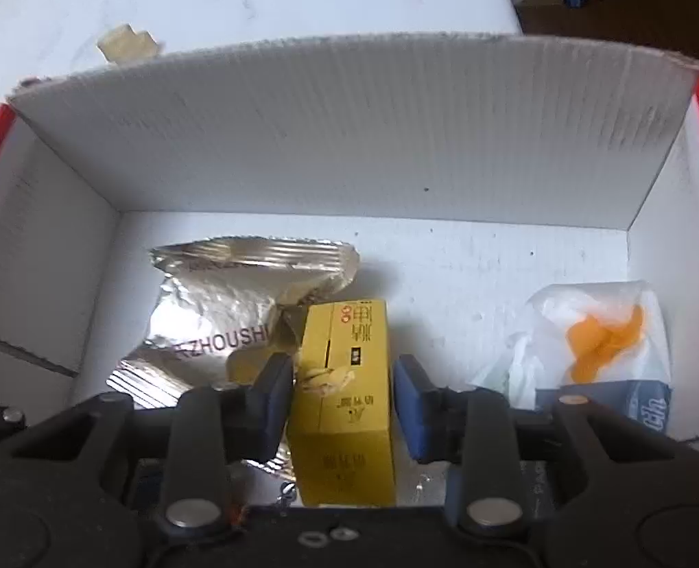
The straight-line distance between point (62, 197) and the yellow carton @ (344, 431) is 19.8 centimetres.
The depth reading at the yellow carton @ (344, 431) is 11.8 centimetres.
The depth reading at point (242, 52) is 15.2 centimetres.
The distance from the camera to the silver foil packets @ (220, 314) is 19.2 centimetres.
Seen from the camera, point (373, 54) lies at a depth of 14.5 centimetres.
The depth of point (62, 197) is 22.9 centimetres.
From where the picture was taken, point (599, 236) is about 21.0 centimetres away.
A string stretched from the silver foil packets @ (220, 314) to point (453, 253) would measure 10.4 centimetres.
